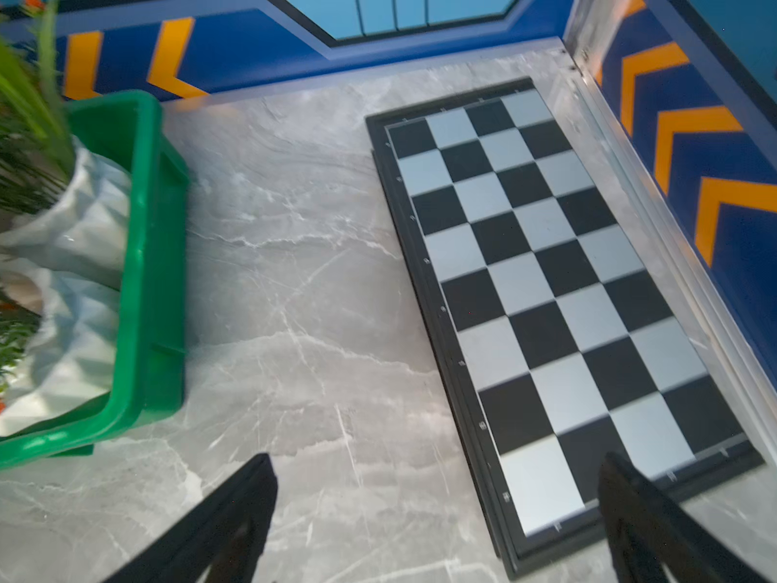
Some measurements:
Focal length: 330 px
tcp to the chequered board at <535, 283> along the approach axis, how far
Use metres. Roughly 0.141 metres
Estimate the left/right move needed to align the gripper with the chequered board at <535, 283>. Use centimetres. 6.7 centimetres right
